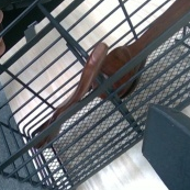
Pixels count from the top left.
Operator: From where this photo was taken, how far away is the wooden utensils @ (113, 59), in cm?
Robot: 22.5 cm
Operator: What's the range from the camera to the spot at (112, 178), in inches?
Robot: 9.7 in
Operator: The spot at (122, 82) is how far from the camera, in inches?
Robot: 8.2 in
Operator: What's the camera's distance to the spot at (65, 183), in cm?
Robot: 22.8 cm
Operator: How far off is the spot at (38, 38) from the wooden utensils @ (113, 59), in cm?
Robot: 7.3 cm
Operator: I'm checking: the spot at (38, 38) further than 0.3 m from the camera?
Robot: no
